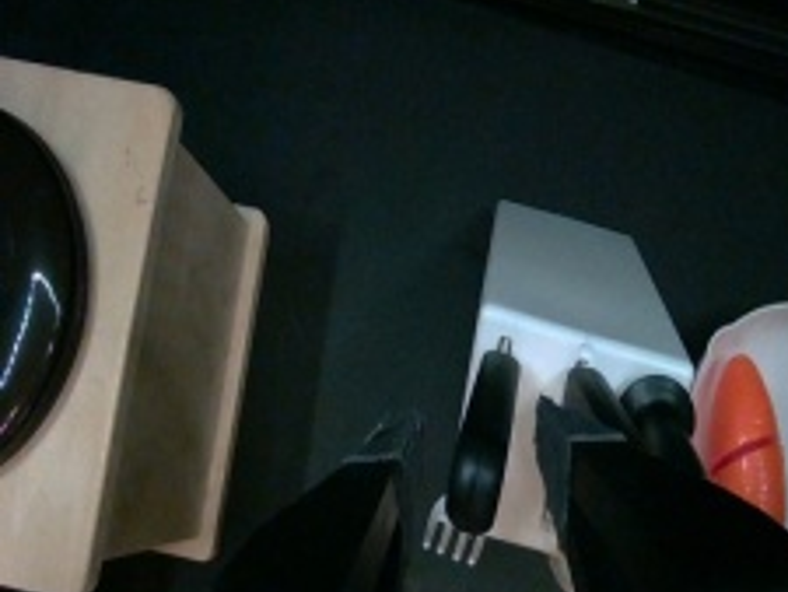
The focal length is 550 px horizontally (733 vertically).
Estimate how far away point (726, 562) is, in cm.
7.5
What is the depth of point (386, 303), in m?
0.304
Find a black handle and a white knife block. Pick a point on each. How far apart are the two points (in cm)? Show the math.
Black handle: pixel (478, 450), depth ~ 12.2 cm
White knife block: pixel (562, 359), depth ~ 17.1 cm
Difference in the image plane ~ 3.2 cm
Depth difference = 17.1 - 12.2 = 4.9 cm
Straight-line distance = sqrt(difference in the image plane**2 + depth difference**2) = sqrt(3.2**2 + 4.9**2) = 5.9 cm
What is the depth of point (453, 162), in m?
0.312
